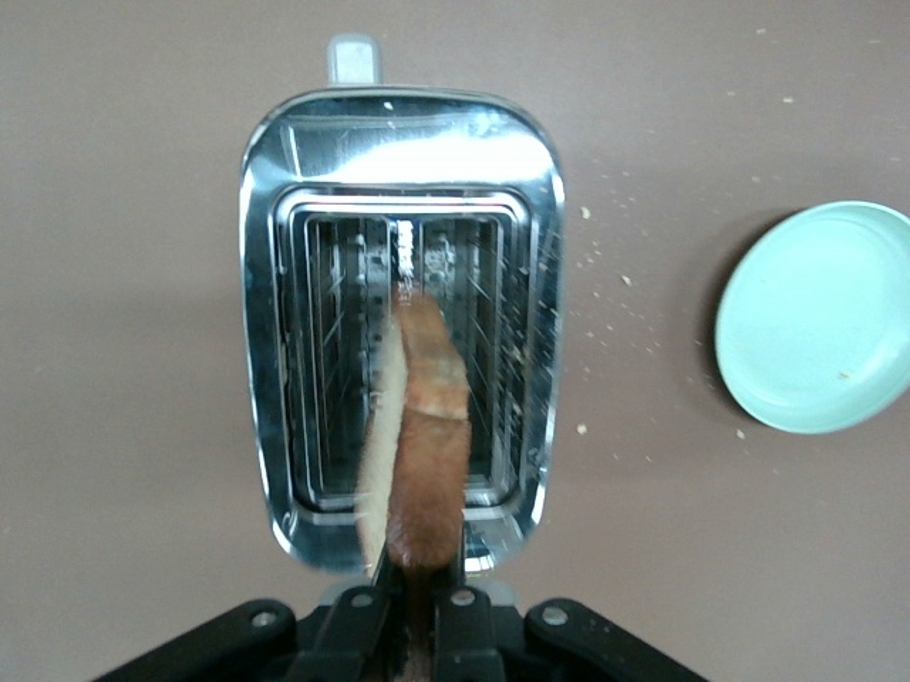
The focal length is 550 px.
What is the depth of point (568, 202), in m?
0.432
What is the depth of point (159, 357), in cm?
43.0
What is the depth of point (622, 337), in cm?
46.5
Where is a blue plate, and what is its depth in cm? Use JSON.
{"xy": [814, 316], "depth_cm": 47.2}
